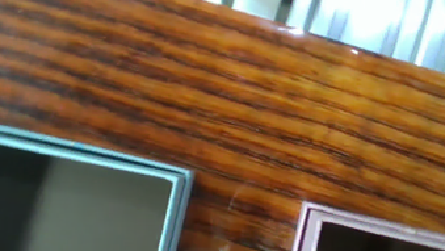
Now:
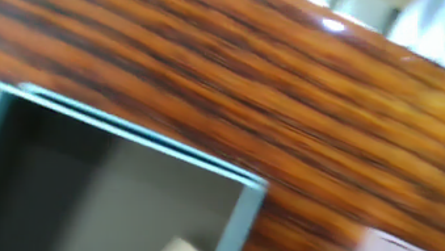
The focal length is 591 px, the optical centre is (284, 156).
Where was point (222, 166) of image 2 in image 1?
[150, 166]
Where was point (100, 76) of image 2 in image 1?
[26, 101]
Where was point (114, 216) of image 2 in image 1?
[61, 226]
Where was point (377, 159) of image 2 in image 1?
[295, 136]
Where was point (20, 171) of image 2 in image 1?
out of view
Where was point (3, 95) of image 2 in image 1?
out of view
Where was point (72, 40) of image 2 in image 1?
out of view
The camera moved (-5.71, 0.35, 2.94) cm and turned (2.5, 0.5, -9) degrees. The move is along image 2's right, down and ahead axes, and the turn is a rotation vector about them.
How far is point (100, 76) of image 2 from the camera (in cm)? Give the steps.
Match in image 1: (26, 101)
Lens distortion: small
Corrected for the turn = (26, 101) rotated by (-2.5, -0.5, 9) degrees = (31, 87)
Disparity in x = 31 - 100 = -69 px
Pixels from centre = 31 - 284 = -253 px
Depth = (focal length * move right - pixels from centre * move ahead) / disparity = (591 * (-5.71) - (-253) * 2.94) / (-69) = (-3374.61 - (-743.82)) / (-69) = -2630.79 / (-69) = 38.1 cm
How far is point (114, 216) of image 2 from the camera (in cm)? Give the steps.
Match in image 1: (61, 226)
Lens distortion: small
Corrected for the turn = (61, 226) rotated by (-2.5, -0.5, 9) degrees = (44, 216)
Disparity in x = 44 - 114 = -70 px
Pixels from centre = 44 - 284 = -240 px
Depth = (focal length * move right - pixels from centre * move ahead) / disparity = (591 * (-5.71) - (-240) * 2.94) / (-70) = (-3374.61 - (-705.6)) / (-70) = -2669.01 / (-70) = 38.1 cm
